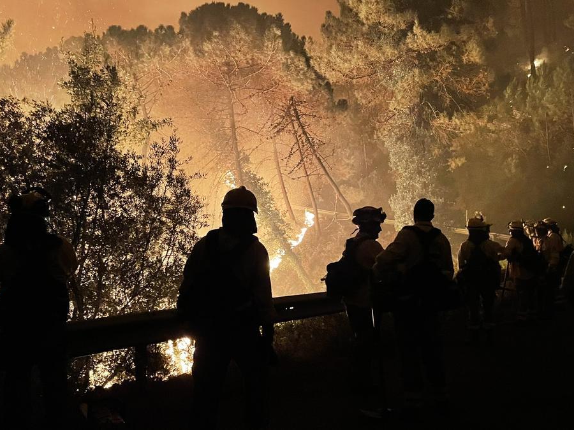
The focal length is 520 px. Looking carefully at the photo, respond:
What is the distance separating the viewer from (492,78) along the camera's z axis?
111 feet

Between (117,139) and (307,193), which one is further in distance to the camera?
(307,193)

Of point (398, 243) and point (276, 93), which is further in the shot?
point (276, 93)

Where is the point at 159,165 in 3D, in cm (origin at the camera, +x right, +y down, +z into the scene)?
(-315, -123, 1300)

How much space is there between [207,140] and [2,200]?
1025 inches

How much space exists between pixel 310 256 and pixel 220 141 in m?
13.0

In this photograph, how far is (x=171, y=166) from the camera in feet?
43.1

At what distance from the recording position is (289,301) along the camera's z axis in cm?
712

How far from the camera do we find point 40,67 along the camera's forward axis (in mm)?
62093

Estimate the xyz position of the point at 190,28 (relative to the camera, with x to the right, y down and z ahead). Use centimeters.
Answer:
(-608, -1176, 3304)

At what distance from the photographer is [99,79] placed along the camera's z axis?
14497 millimetres

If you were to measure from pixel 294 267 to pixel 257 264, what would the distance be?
33.5 meters

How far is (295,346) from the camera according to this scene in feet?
27.4

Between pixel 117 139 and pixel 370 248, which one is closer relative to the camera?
pixel 370 248

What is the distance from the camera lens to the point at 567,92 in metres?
34.1

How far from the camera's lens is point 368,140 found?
4933cm

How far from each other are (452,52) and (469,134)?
509 centimetres

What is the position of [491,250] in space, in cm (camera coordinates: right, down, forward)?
(335, 57, 838)

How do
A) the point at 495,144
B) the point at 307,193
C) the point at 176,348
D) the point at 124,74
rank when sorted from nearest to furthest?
the point at 176,348 < the point at 124,74 < the point at 495,144 < the point at 307,193

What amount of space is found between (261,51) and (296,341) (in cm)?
2617

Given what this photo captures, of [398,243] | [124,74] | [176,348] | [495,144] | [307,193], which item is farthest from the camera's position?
[307,193]

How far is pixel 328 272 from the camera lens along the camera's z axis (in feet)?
19.1

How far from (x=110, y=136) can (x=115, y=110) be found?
3.51 feet
